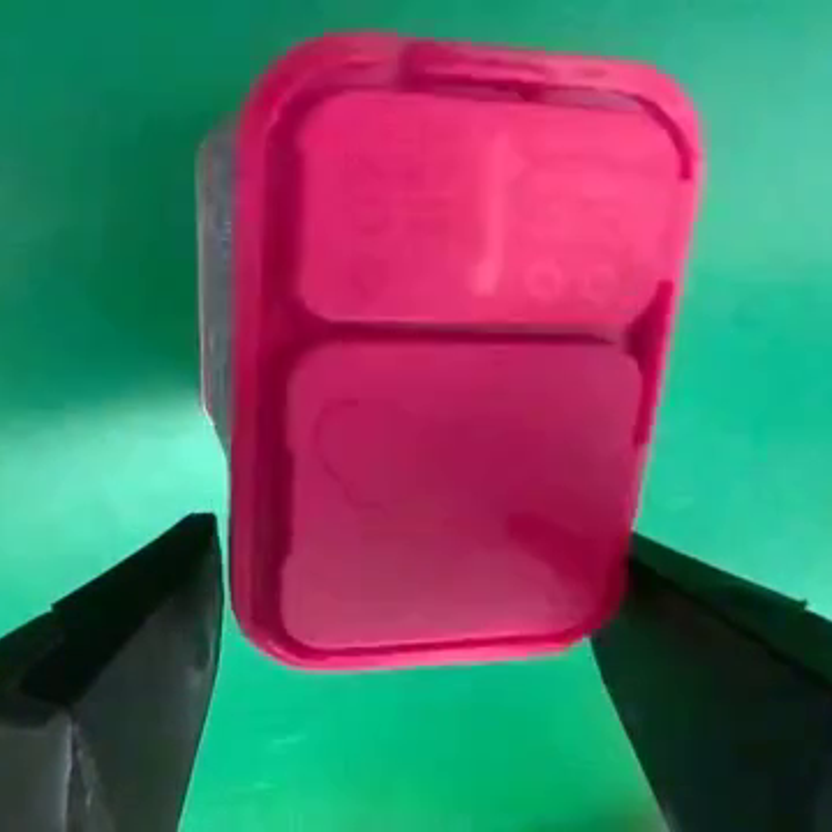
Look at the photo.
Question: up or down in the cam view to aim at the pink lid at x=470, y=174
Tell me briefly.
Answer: Up, in the image.

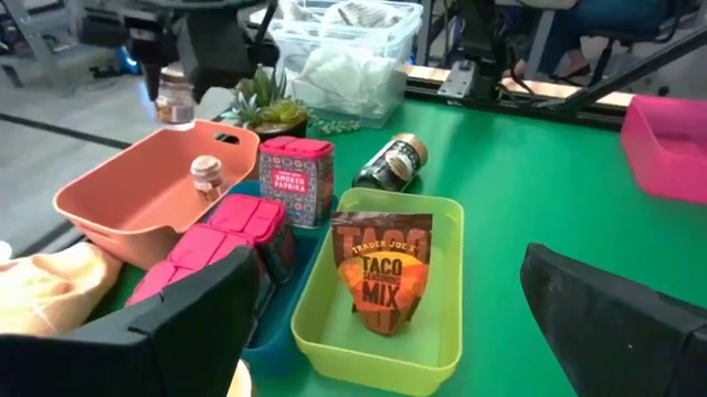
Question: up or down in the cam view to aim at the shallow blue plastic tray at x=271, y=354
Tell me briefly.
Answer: Down, in the image.

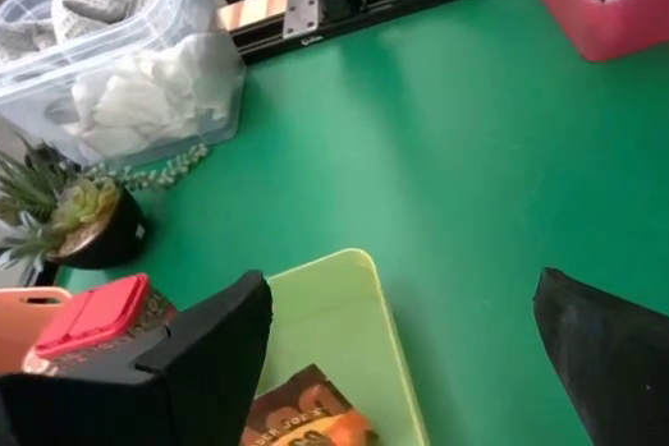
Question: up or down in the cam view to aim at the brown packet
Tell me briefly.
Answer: Down, in the image.

